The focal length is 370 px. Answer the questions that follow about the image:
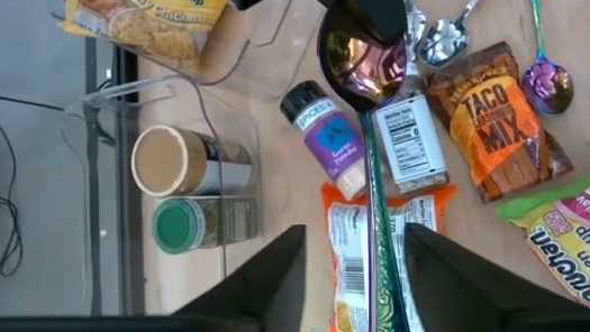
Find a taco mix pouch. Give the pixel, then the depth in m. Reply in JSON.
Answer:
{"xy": [495, 118], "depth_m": 0.280}

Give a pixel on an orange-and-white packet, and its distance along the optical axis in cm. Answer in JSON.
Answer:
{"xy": [347, 259], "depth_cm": 31.0}

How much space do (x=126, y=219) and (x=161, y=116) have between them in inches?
5.15

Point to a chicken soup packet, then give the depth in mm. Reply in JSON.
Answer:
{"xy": [147, 11], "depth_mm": 367}

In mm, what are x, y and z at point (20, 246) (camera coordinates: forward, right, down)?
(1882, -1367, 403)

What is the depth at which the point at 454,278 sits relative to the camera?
71mm

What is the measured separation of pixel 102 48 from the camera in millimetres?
1745

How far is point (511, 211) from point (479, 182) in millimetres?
37

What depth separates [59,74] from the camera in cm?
186.2

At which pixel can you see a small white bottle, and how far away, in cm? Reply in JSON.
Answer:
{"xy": [415, 145], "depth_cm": 28.6}

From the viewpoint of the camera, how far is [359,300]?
30.0 centimetres

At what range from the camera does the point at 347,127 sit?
31.7 centimetres

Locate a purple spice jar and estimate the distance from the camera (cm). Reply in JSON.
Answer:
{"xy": [332, 135], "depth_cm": 31.3}

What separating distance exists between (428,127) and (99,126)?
372 mm

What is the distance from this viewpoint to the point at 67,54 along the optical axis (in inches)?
72.58

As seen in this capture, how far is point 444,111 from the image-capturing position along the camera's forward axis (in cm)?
31.0

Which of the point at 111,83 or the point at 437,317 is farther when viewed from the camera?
the point at 111,83

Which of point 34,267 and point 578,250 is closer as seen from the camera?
point 578,250

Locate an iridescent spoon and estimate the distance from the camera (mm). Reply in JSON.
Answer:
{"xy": [362, 57], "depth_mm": 139}

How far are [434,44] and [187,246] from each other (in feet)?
0.88

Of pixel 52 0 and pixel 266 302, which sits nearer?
pixel 266 302

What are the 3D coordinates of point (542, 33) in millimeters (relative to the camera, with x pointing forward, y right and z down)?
(289, 205, -111)

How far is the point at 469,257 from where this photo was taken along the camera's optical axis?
0.08m
